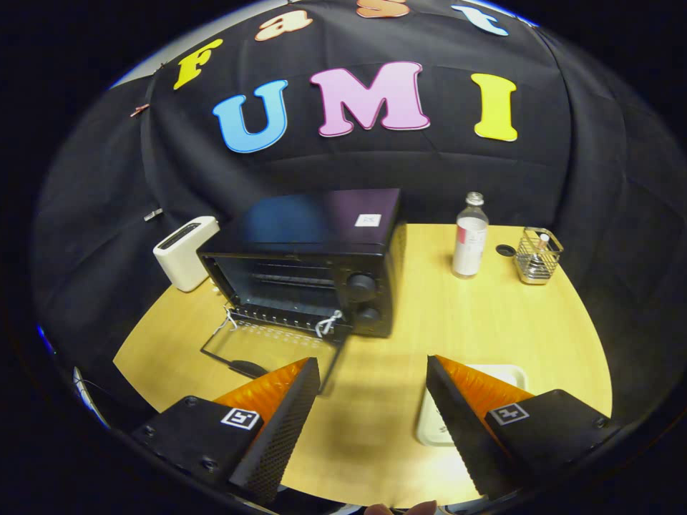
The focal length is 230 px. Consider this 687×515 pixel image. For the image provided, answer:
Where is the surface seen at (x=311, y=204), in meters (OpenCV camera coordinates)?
(-0.060, -0.113, 0.422)

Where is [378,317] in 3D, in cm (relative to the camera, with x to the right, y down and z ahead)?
(4.8, 9.8, 32.0)

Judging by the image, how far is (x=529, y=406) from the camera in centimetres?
5.0

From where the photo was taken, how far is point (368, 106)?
585mm

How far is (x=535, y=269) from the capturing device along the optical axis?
1.201 feet

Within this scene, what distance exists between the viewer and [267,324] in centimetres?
44.5

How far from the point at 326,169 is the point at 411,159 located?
290 mm

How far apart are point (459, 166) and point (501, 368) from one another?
0.684m

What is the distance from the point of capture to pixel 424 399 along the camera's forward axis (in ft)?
0.825

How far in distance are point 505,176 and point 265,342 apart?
89.1 cm

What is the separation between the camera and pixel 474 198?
363 millimetres

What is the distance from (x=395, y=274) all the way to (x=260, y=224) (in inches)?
9.85

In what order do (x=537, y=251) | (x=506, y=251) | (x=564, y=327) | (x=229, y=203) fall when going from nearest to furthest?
(x=564, y=327), (x=537, y=251), (x=506, y=251), (x=229, y=203)

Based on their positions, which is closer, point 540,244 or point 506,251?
point 540,244

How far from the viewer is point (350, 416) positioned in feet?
0.848

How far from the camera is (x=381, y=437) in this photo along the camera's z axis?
8.54 inches

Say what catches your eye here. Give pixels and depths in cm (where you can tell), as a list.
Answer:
- wire basket (539, 256)
- small dark cap (505, 250): 48.3 cm
- wire rack (291, 281)
- white box-shaped appliance (184, 252): 55.2 cm
- black toaster oven (320, 265)
- wooden table (519, 336): 29.0 cm
